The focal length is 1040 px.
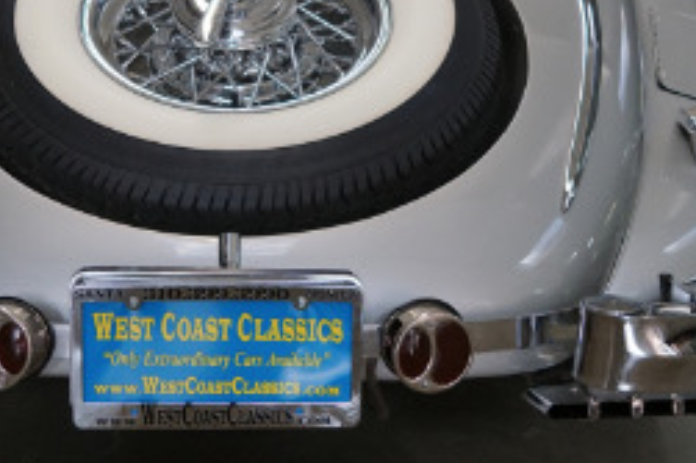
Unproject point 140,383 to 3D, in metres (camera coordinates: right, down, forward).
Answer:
(-0.24, 0.18, 1.20)

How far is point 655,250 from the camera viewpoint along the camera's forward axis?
58.7 inches

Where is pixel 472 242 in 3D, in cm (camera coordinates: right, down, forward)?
(16, 1, 136)

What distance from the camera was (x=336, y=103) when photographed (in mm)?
1345

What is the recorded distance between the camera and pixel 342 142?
1316 millimetres

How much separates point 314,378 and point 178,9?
0.66 metres

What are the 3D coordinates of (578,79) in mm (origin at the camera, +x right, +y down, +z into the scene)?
(328, -220, 1502)

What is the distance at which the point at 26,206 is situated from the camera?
1.30 m

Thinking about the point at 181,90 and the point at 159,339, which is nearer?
the point at 159,339

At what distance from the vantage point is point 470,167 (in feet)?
4.57

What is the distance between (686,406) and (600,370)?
0.45ft

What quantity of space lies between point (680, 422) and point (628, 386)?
78 cm

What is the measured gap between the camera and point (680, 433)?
1955mm

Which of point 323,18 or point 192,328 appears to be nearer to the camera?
point 192,328

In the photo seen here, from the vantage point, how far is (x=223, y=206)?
4.22 feet

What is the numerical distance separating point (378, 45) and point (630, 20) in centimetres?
46

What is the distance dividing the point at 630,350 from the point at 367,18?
2.05 feet

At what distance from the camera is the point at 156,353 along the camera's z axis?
1.20m

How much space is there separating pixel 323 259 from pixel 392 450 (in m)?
0.60

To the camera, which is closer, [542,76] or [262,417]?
[262,417]

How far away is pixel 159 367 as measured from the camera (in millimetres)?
1202
